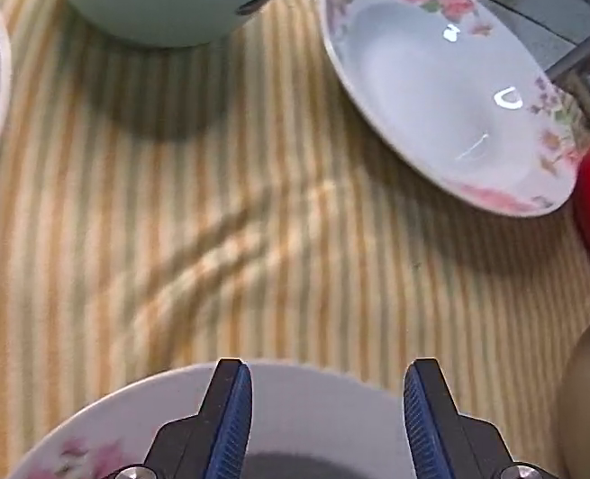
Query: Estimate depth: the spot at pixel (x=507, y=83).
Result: 0.316 m
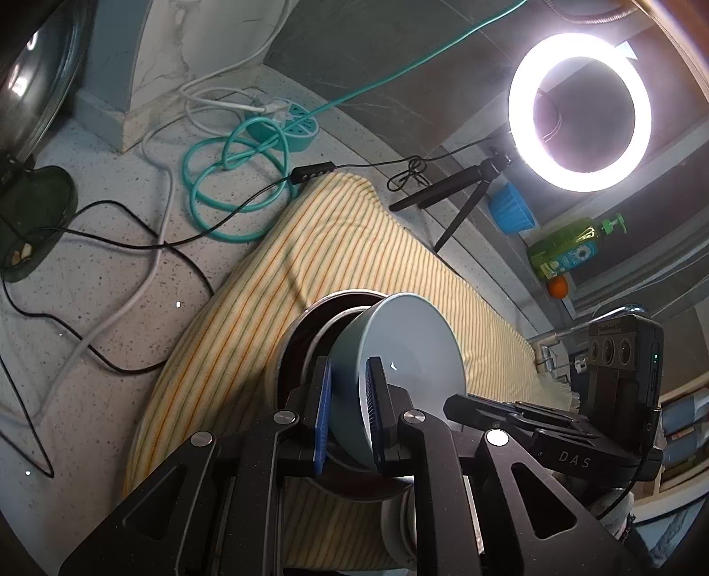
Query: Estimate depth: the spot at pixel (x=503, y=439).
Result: 0.062 m
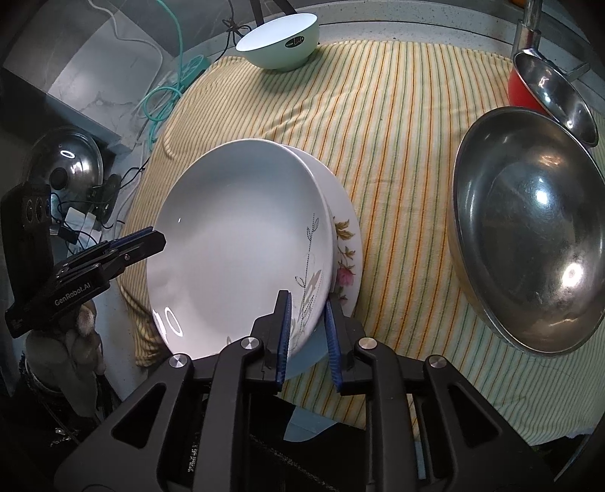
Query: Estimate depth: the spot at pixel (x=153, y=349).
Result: 0.264 m
